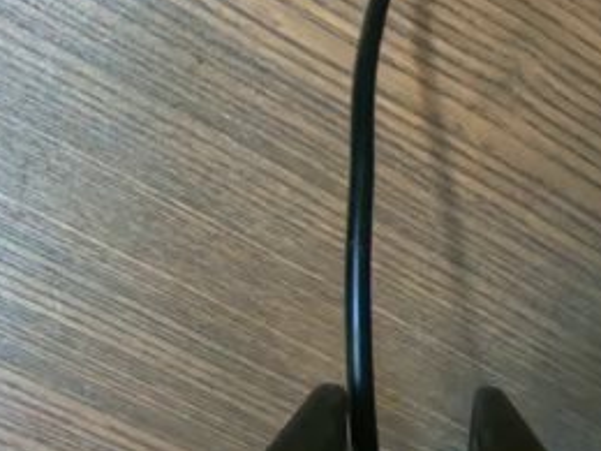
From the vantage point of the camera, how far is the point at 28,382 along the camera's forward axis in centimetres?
17.1

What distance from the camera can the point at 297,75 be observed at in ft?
0.488

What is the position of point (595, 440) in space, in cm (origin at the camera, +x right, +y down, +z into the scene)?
(6.7, 4.9, 16.8)

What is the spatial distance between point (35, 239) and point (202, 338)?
39 millimetres

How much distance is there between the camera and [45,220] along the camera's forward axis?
161 millimetres

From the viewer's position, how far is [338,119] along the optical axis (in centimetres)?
15.1

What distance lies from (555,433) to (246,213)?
8.5 cm

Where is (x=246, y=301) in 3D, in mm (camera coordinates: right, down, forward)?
(-11, 16, 163)

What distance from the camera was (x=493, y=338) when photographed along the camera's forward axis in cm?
16.2

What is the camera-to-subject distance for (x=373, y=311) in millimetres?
161

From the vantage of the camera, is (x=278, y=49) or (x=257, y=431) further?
(x=257, y=431)

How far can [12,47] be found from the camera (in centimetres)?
15.1

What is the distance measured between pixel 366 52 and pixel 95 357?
86 mm

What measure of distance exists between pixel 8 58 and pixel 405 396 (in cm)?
10.7

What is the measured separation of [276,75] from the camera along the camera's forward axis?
0.489 ft

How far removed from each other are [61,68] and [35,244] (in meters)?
0.036

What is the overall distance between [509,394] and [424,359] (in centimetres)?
2.1

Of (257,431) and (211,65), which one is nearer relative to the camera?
(211,65)

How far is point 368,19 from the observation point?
0.144 meters

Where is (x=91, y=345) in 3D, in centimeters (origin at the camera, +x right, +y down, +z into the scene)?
(-4.3, 2.5, 16.8)
